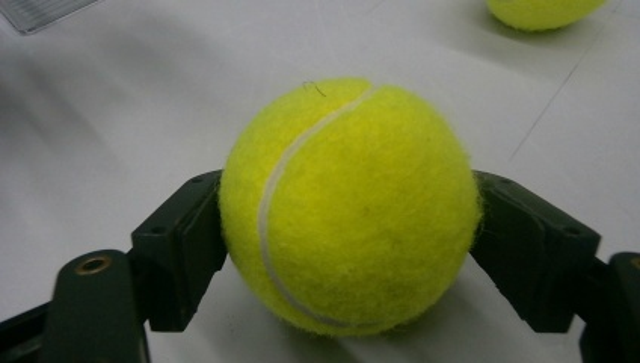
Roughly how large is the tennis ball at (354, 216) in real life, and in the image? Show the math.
True size: about 5.3 cm
Edges: (278, 101), (419, 313)
Size in the image = sqrt((419 - 278)^2 + (313 - 101)^2) = 255 px
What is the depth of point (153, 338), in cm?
10.0
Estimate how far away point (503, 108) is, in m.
0.151
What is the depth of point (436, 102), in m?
0.157
